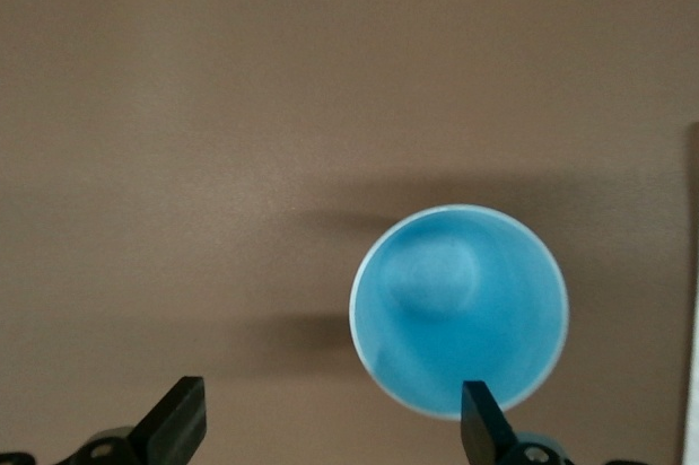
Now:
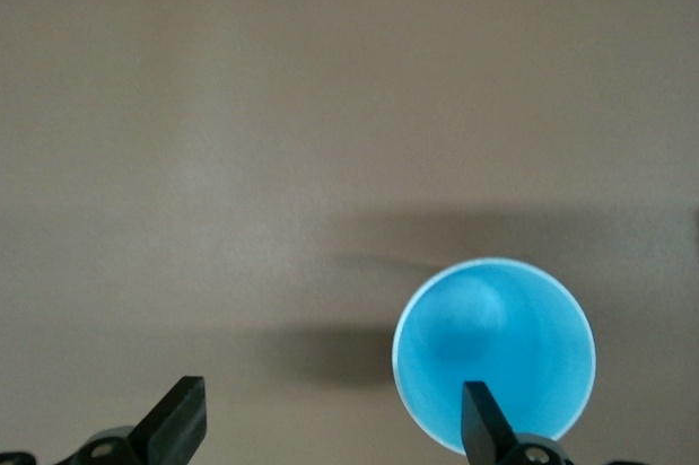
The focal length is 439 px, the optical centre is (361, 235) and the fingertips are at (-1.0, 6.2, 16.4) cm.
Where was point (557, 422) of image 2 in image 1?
[527, 377]
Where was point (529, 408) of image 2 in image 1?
[500, 365]
